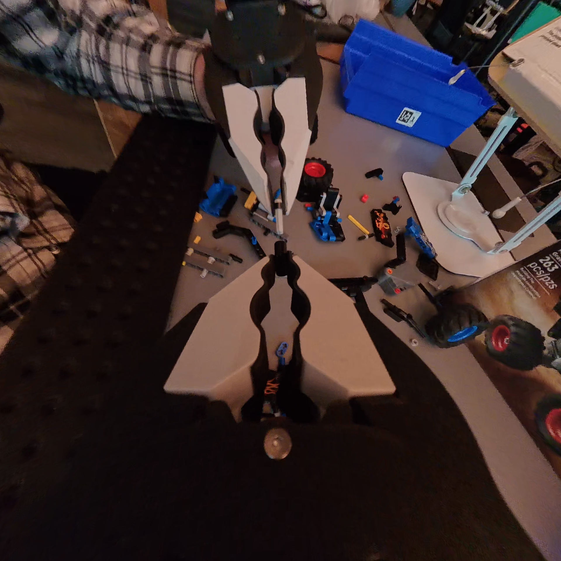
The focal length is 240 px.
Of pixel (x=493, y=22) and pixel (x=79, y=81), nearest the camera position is pixel (x=79, y=81).
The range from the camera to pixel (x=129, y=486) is 43 millimetres.
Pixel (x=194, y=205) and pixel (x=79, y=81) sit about 240 millimetres from each other.
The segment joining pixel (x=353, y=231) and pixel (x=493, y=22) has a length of 3295 millimetres.
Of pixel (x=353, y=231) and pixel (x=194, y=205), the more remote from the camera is pixel (x=353, y=231).
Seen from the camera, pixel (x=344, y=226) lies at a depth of 336 millimetres.
